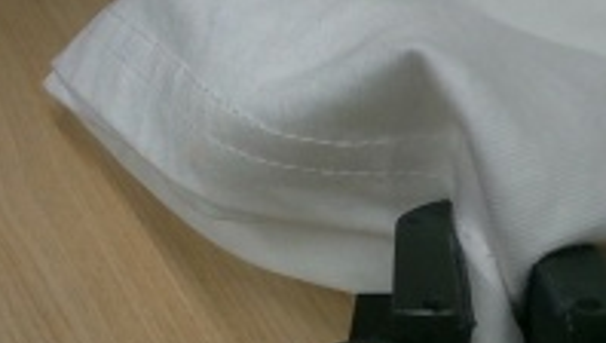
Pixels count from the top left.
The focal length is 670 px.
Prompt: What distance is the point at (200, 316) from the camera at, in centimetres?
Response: 14.4 cm

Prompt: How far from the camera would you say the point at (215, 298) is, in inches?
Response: 5.7 in

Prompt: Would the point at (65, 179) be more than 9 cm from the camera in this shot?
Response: Yes

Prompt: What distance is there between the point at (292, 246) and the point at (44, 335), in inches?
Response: 2.4 in

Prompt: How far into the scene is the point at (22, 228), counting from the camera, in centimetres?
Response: 16.8 cm

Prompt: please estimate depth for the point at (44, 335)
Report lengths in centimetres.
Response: 15.0 cm

